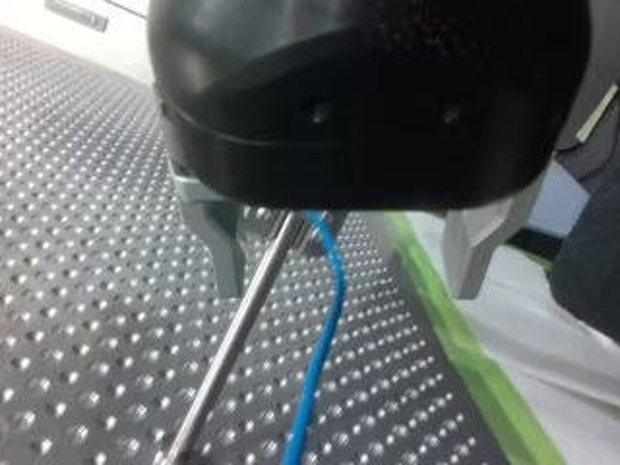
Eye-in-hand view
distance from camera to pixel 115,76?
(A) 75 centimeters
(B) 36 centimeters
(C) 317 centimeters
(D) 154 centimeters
A
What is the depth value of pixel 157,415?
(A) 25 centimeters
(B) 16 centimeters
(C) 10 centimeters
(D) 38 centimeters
A
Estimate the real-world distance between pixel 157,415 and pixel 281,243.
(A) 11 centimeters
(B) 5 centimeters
A
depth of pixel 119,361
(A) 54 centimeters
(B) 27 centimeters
B
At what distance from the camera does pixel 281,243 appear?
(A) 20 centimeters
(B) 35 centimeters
A
